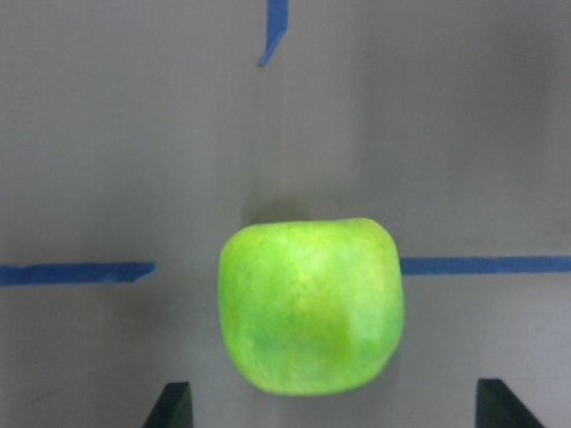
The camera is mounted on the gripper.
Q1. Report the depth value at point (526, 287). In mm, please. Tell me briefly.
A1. 231 millimeters from the camera.

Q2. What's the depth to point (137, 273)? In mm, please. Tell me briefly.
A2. The camera is 200 millimeters from point (137, 273).

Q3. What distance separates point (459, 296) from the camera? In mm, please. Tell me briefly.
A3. I'd say 226 millimeters.

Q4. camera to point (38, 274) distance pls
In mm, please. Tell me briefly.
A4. About 194 millimeters.

